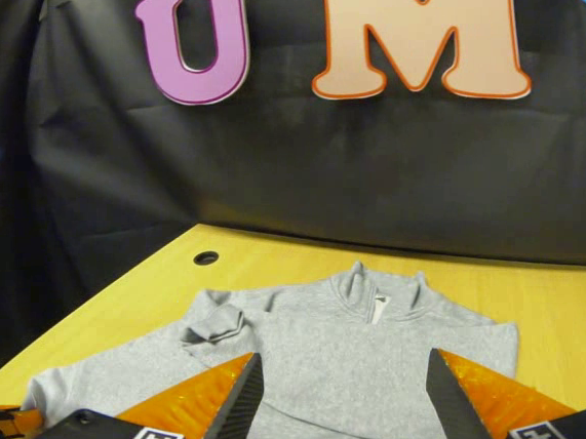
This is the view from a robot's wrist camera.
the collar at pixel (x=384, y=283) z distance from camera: 51.9 centimeters.
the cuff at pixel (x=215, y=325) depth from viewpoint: 44.9 centimeters.
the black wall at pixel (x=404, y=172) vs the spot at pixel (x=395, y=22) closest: The spot at pixel (x=395, y=22).
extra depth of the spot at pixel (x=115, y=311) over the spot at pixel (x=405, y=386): 21.0 centimeters.
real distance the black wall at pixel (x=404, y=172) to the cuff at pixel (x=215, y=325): 40.7 centimeters.
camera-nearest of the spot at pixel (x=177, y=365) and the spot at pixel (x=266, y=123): The spot at pixel (x=177, y=365).
